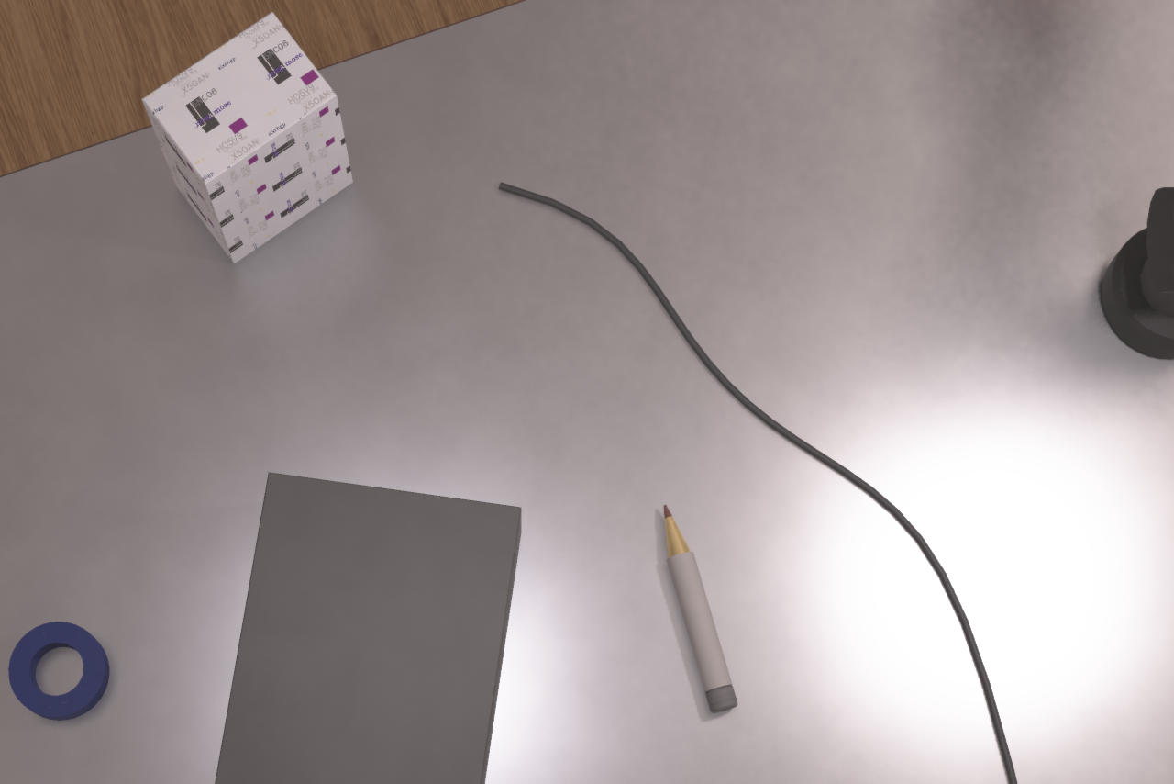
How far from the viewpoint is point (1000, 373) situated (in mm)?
1558

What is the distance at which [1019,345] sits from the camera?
1563 millimetres

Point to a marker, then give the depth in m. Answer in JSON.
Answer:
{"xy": [698, 620], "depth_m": 1.495}

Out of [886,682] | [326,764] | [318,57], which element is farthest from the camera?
[318,57]

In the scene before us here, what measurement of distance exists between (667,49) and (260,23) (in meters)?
0.296

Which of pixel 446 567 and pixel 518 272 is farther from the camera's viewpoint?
pixel 518 272

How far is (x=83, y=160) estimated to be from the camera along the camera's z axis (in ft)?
5.170

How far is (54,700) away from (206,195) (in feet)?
1.036

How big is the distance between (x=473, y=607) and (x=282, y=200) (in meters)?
0.288

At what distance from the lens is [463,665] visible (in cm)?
141.8

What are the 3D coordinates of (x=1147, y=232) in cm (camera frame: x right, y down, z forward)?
(33.9, -9.6, 148.1)

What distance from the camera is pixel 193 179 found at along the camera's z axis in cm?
145.2

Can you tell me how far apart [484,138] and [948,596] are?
416 millimetres

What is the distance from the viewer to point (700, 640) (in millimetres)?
1492

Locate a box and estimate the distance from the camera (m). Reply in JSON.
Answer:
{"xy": [251, 137], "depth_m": 1.421}

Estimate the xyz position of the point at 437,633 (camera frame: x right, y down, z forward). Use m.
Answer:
(-0.086, 0.140, 1.422)

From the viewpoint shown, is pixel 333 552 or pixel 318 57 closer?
pixel 333 552

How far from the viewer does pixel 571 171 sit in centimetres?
158.3

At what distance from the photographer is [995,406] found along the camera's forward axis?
5.092ft
